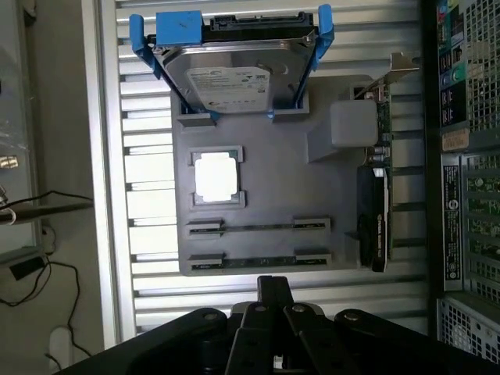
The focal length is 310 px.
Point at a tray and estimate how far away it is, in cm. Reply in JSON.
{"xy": [273, 192], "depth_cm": 32.7}
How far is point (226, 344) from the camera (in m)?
0.097
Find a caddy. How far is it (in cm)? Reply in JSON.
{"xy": [179, 30], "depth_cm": 17.3}
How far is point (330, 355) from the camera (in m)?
0.077
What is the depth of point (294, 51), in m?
0.189
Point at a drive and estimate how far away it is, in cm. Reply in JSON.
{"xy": [233, 79], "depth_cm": 22.7}
